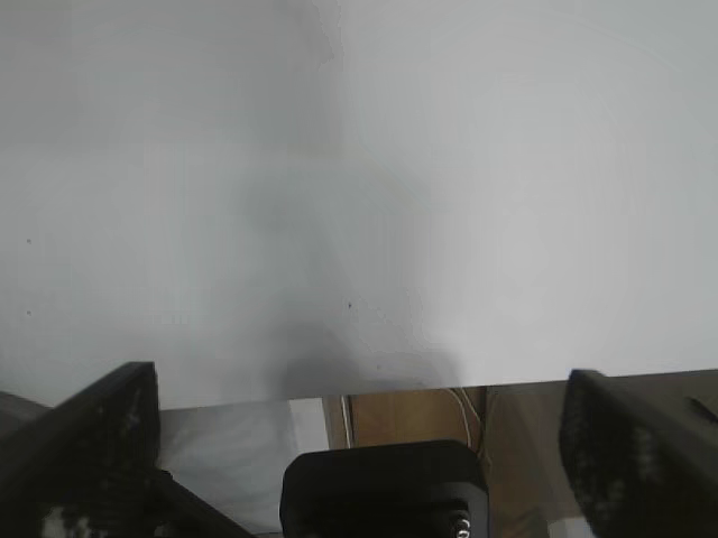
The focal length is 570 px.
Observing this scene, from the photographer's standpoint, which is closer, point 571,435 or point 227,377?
point 571,435

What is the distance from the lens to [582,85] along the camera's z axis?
230mm

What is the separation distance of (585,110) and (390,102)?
79mm

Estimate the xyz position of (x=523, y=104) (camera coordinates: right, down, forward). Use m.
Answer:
(0.065, -0.061, 0.232)

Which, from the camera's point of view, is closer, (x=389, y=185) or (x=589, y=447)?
(x=589, y=447)

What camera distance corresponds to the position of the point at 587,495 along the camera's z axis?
0.365 feet

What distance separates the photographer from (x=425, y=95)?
230 millimetres

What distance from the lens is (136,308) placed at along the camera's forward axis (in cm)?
26.0

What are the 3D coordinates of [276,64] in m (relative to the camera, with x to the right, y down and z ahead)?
(-0.033, -0.075, 0.224)

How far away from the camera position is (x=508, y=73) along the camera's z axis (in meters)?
0.228

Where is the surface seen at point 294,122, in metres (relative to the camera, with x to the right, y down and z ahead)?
(-0.027, -0.054, 0.232)

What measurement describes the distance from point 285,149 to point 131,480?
0.506 feet

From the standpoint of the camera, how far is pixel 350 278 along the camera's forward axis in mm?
258

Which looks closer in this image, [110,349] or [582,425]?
[582,425]

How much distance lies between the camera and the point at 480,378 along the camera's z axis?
28.0cm

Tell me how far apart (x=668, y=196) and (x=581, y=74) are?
6.7cm

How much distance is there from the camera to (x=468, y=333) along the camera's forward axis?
27.0 cm

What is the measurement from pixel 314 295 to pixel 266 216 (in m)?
0.042

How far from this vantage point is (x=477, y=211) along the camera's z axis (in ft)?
0.814

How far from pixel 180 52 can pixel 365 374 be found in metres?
0.163

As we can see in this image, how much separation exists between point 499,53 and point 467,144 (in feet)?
0.120
